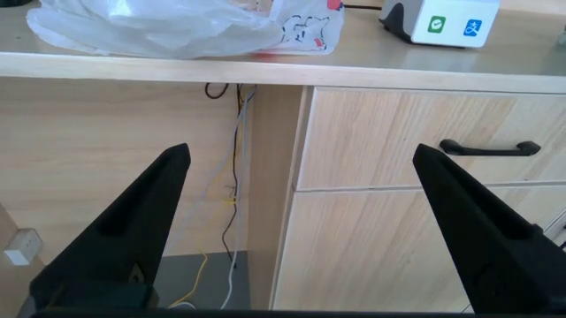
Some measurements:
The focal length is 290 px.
Give me the range from the camera to the spot at (232, 57). Reply in plain English.
Depth: 9.8 inches.
Tell me if the spot at (202, 117) is farther away than the spot at (225, 79).
Yes.
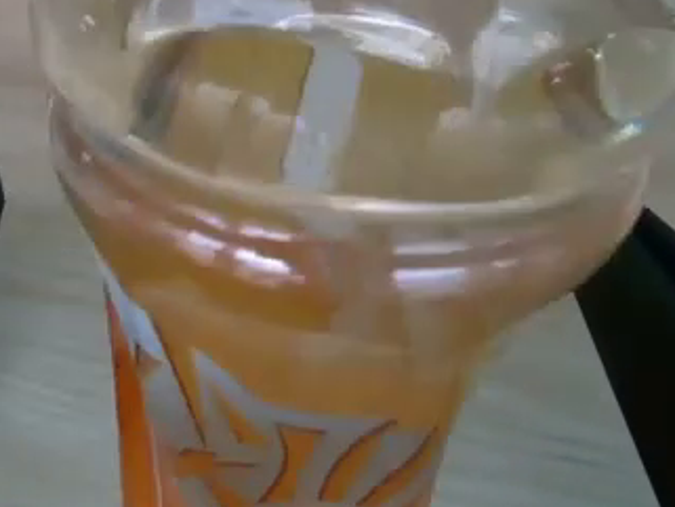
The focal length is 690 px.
Give me the range from the camera to the spot at (602, 495). Reply in plain English.
Depth: 8.9 inches.
Tell me if the spot at (28, 85) is farther away than the spot at (535, 335).
Yes.
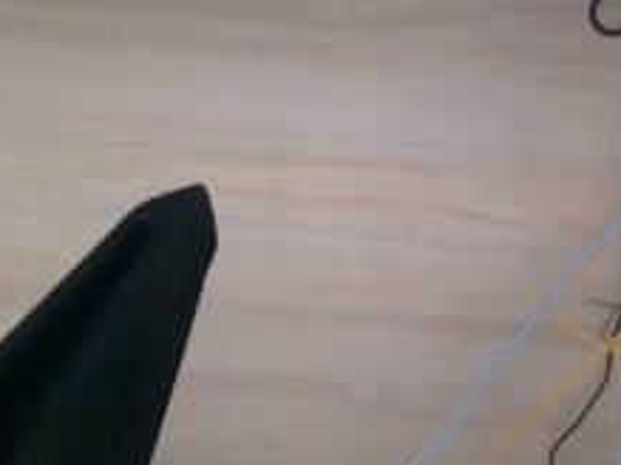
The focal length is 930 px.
Give me the range from the camera to the spot at (66, 106). Reply in plain English.
Depth: 36.1 inches.
Tell me if the spot at (41, 103) is farther away than the spot at (585, 35).
Yes.
